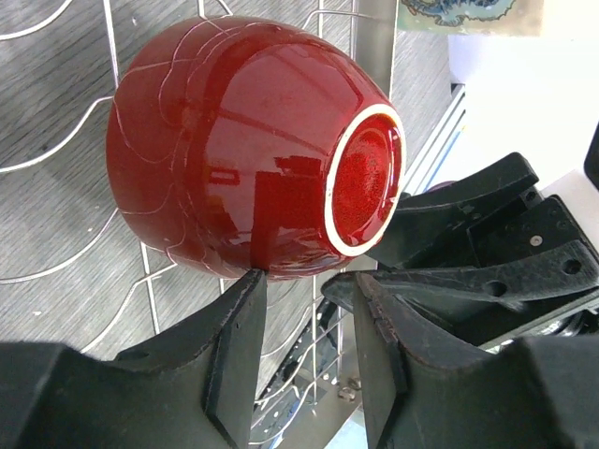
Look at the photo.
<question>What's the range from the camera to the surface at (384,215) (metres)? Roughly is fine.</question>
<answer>0.17</answer>
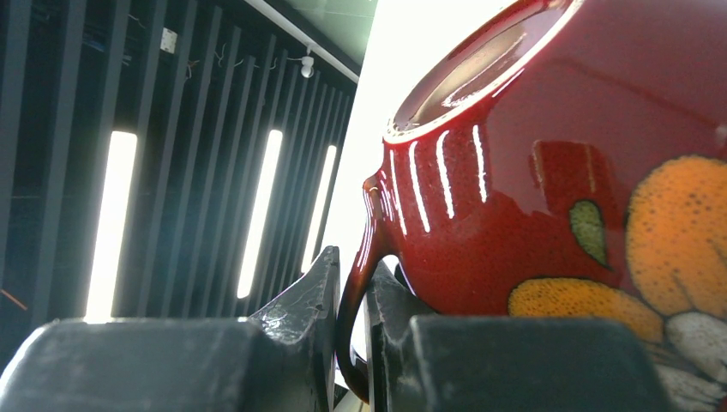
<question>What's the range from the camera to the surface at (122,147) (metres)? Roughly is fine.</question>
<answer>1.55</answer>
